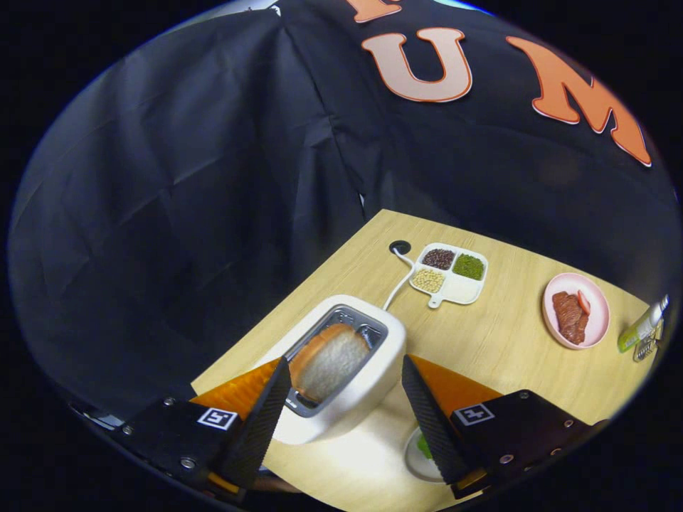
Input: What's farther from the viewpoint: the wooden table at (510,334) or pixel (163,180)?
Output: Pixel (163,180) is further away.
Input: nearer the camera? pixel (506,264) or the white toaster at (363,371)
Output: The white toaster at (363,371) is the nearer one.
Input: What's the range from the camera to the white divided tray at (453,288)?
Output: The depth is 16.7 in.
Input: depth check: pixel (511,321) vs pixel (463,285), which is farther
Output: Pixel (463,285) is the more distant one.
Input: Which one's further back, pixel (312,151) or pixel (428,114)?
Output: I think pixel (312,151).
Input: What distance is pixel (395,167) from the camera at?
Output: Approximately 31.4 in.
